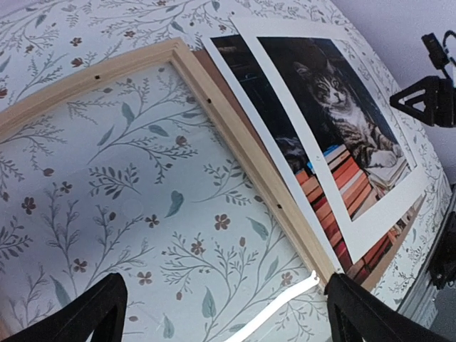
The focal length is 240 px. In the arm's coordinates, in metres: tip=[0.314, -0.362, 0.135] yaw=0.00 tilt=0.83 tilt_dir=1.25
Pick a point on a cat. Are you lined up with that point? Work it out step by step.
Cat: at (371, 149)
Going straight down, the gripper lands at: (181, 266)
Error right in the image ≈ 0.287 m
Error up in the image ≈ 0.157 m
Image right, in the arm's axes = (cos(yaw), sin(yaw)) = (cos(0.00), sin(0.00)) = (1.000, 0.000)
Image up, in the arm's axes = (-sin(yaw), cos(yaw)) = (0.000, 1.000)
Move = error right * image right + error up * image up = 0.287 * (1.000, 0.000) + 0.157 * (0.000, 1.000) = (0.287, 0.157) m
New position = tip + move = (0.314, -0.362) + (0.287, 0.157) = (0.601, -0.205) m
Distance to move = sqrt(0.287^2 + 0.157^2) = 0.327 m
Lined up (within 0.02 m)? 0.327 >= 0.02, so no
